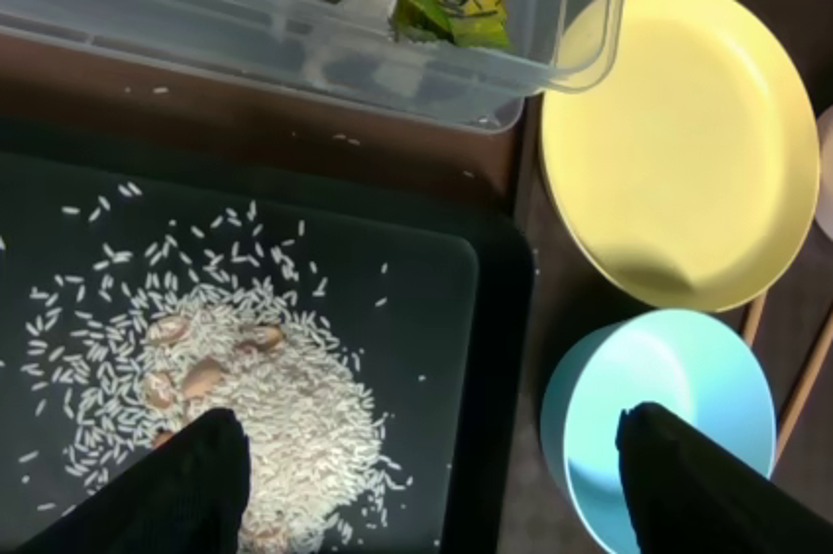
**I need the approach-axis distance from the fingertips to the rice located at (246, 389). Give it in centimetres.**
14.5 cm ahead.

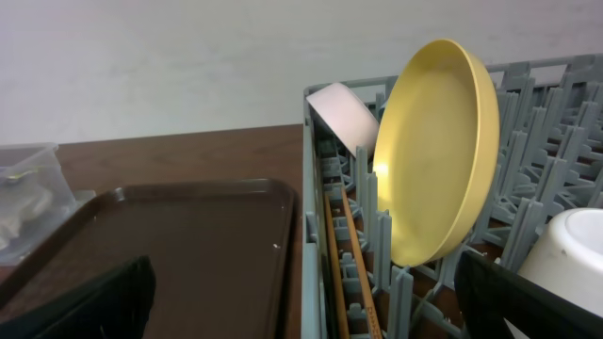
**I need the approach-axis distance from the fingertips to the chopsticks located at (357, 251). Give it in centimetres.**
15.7 cm ahead.

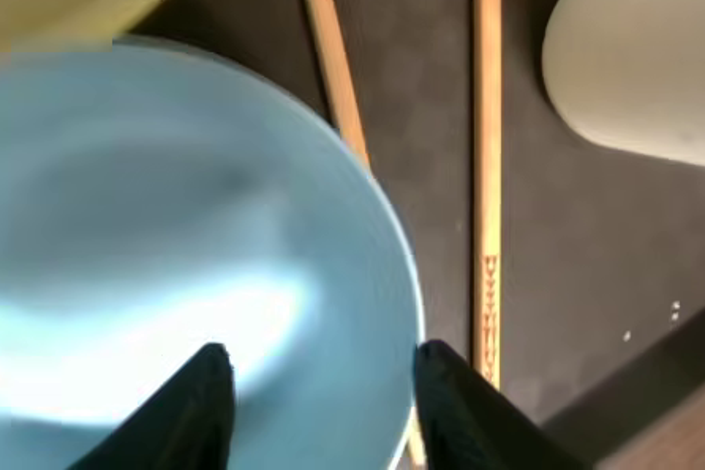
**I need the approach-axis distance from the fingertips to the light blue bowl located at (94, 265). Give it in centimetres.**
3.3 cm ahead.

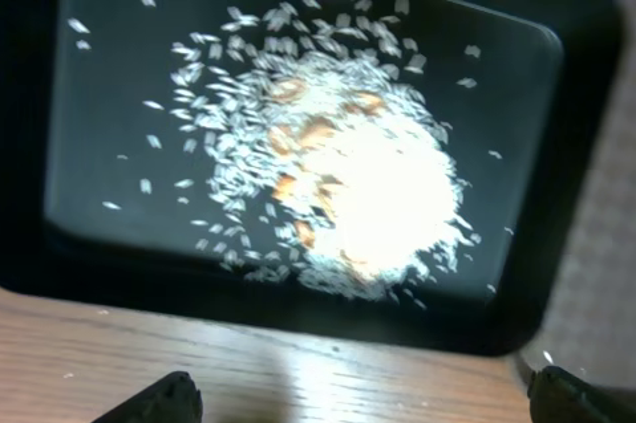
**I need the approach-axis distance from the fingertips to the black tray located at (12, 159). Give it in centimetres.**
11.7 cm ahead.

